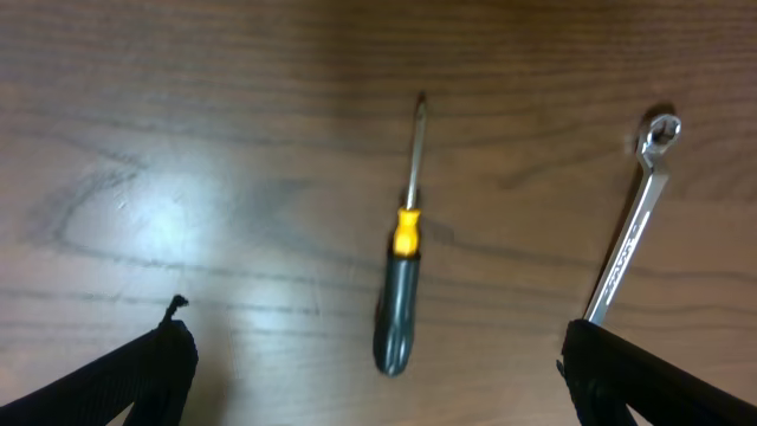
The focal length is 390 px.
- How far does the arm still need to advance before the fingertips are even with the screwdriver? Round it. Don't use digits.
- nine centimetres
- If I wanted my jaws lined up with the screwdriver, how far would I slide sideways? Round it. Don't use digits.
- one centimetre right
- Tell me if the silver wrench is further right than the fingers. (yes/no)
- yes
- How deep is the silver wrench relative to the fingertips, in the gripper's pointing direction? Round it. Don't use digits.
- thirteen centimetres
